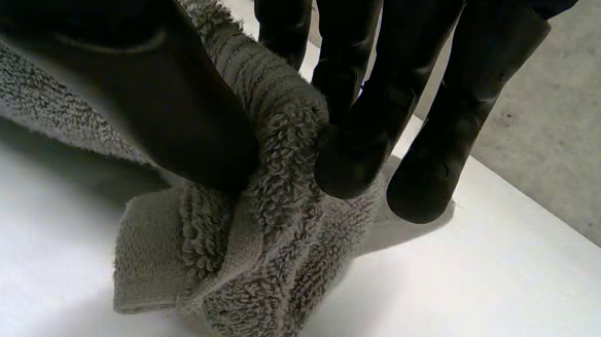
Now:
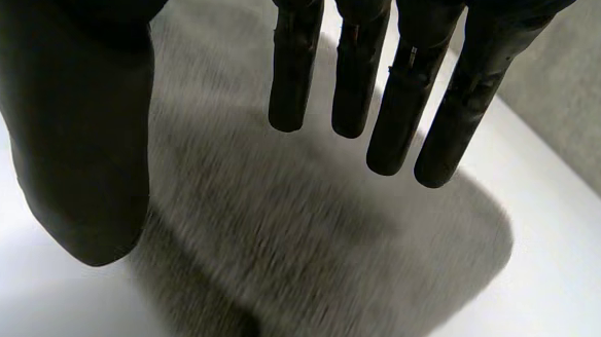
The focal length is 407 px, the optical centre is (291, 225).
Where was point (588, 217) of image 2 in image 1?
[480, 187]
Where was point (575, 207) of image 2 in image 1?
[468, 180]
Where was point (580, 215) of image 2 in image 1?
[473, 186]
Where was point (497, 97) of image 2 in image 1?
hidden
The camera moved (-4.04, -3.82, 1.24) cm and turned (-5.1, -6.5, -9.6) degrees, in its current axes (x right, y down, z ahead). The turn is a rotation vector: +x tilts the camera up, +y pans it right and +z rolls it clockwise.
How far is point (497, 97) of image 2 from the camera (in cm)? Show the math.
In image 1: hidden, so can't triangulate
Depth ≈ 62.4 cm
